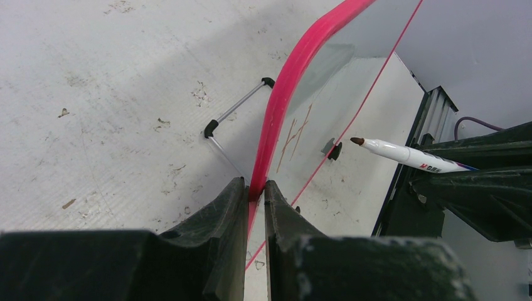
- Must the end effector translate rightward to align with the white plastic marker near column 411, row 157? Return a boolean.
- true
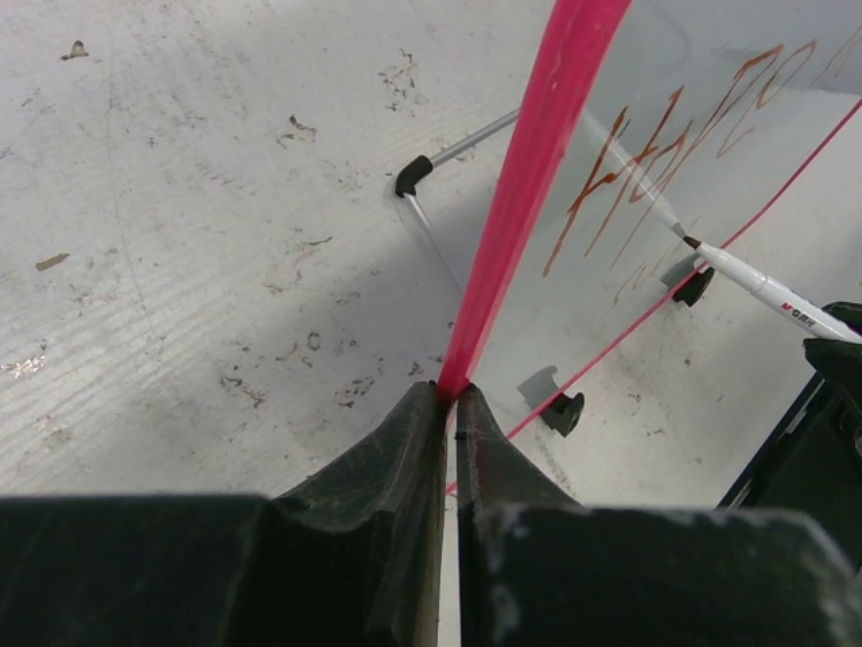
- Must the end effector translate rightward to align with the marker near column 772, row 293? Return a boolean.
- true
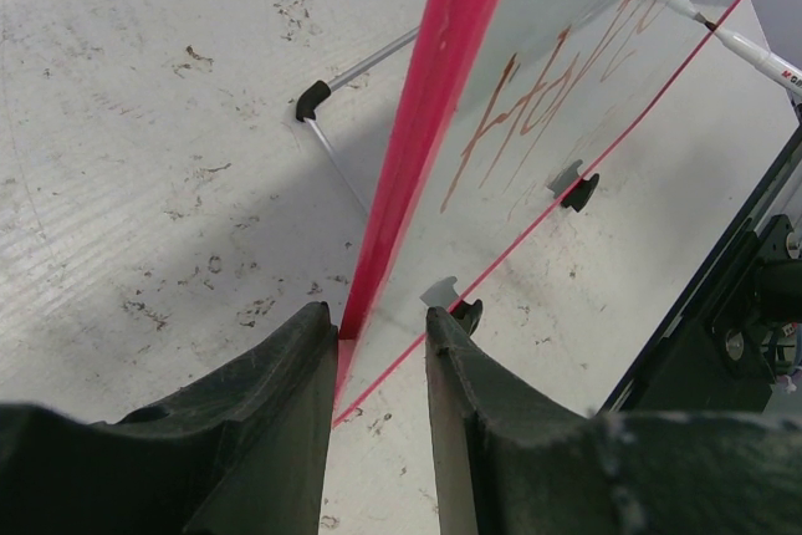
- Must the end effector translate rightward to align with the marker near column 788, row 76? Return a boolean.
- true
